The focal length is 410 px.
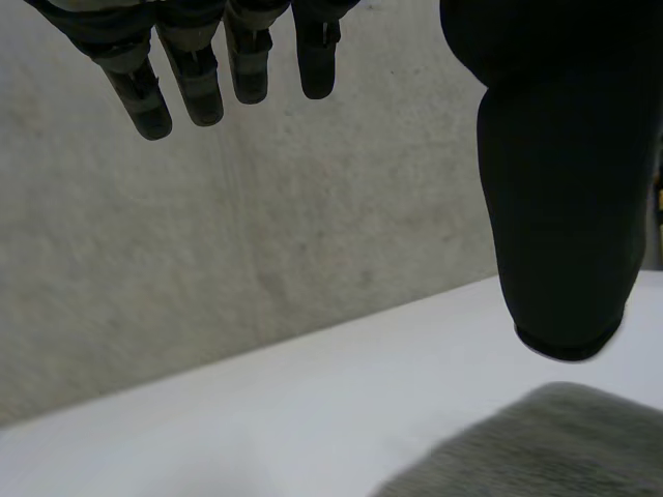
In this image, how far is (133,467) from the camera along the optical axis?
378mm

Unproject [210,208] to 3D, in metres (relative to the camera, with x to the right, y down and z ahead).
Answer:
(-0.191, -0.068, 0.640)

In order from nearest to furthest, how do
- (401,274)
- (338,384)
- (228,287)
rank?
(338,384), (228,287), (401,274)

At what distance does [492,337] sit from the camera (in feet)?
1.787

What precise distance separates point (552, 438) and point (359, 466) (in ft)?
0.499

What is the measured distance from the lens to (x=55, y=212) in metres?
0.552

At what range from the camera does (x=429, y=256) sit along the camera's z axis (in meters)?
0.820

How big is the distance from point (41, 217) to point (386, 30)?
657mm

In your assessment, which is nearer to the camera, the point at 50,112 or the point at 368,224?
the point at 50,112

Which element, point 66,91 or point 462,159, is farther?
point 462,159

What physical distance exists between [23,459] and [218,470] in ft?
0.833

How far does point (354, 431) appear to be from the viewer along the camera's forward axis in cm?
37.4

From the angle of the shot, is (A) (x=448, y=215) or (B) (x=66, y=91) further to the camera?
(A) (x=448, y=215)

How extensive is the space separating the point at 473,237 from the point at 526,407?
21.65 inches

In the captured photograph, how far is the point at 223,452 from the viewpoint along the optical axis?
37.5 cm

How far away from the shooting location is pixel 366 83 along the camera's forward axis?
0.750m

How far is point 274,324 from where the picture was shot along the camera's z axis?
0.687 metres

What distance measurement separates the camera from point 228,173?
649 mm

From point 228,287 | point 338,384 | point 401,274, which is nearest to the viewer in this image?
point 338,384

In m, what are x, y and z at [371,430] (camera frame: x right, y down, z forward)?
(0.036, 0.163, 0.371)

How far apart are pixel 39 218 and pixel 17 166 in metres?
0.073

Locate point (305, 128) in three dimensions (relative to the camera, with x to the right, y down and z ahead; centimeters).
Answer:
(-4.7, -21.3, 70.3)

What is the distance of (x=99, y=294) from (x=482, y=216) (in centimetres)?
73.5
